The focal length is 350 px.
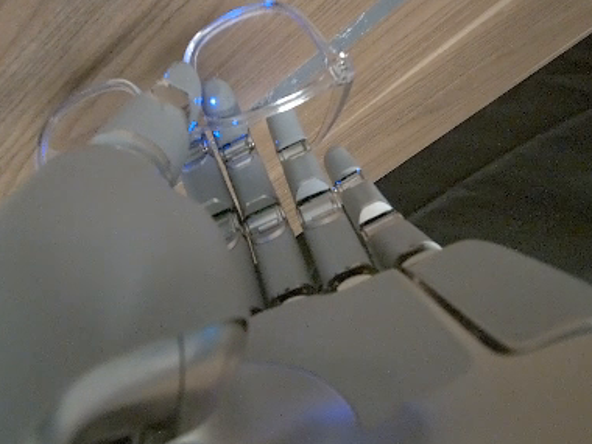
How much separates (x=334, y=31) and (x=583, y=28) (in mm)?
383

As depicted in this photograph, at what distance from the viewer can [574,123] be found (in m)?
0.479

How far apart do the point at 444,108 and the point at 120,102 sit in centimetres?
39.7

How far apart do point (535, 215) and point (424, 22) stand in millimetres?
263

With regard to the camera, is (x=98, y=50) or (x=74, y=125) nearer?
(x=98, y=50)

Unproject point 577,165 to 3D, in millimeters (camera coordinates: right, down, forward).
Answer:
(327, -61, 465)

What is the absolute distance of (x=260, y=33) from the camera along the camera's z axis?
0.845 ft

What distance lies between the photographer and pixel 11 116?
0.204 meters

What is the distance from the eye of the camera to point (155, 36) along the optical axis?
217mm

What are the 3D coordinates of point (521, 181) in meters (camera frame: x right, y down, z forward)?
(0.274, -0.047, 0.478)

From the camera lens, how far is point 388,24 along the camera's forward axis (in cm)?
31.8

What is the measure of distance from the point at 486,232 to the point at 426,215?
7.1cm

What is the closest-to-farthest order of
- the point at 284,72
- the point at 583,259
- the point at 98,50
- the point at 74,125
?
1. the point at 98,50
2. the point at 74,125
3. the point at 284,72
4. the point at 583,259

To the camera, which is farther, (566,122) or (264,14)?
(566,122)

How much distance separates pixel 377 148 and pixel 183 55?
30.1cm

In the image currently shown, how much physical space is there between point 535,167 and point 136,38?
0.479 meters

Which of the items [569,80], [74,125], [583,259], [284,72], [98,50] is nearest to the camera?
[98,50]

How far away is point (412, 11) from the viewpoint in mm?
320

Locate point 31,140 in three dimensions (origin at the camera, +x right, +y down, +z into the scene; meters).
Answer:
(-0.190, -0.053, 0.223)

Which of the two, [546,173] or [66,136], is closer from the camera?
[66,136]

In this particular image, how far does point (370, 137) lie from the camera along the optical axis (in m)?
0.444

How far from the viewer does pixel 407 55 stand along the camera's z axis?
36.2cm

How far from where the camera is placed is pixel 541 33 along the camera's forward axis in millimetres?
446
